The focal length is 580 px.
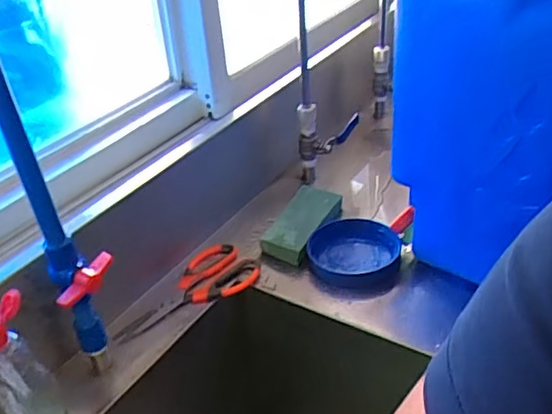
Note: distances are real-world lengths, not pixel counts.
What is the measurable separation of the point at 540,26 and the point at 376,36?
67.1cm

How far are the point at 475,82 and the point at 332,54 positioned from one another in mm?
515

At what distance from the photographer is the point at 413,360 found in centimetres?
65.2

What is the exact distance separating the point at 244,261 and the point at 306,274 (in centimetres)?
8.6

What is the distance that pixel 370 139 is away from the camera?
45.62 inches

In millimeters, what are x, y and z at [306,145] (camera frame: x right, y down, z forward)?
(48, -98, 922)

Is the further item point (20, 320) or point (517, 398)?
point (20, 320)

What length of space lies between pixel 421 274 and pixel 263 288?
204 mm

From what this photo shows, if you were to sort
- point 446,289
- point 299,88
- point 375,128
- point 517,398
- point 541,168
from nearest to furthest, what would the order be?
point 517,398, point 541,168, point 446,289, point 299,88, point 375,128

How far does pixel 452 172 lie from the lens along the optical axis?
0.618 metres

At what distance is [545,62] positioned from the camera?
0.521 meters

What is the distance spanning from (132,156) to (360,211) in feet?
1.457

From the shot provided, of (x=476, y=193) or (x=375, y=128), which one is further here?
(x=375, y=128)

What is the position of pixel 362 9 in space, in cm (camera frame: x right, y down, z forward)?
(18.6, -42.3, 125.2)

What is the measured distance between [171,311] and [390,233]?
0.306m

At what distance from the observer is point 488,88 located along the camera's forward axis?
560 mm

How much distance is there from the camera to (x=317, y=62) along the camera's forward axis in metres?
1.041

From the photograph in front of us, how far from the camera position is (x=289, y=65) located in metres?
0.962

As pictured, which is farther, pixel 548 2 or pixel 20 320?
pixel 20 320

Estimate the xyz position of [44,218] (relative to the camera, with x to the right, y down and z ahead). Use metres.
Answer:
(-0.217, 0.011, 0.534)

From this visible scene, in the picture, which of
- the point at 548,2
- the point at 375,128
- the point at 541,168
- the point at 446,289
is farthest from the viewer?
the point at 375,128

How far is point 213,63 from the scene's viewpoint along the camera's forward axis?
2.764 feet

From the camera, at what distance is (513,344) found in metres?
0.207
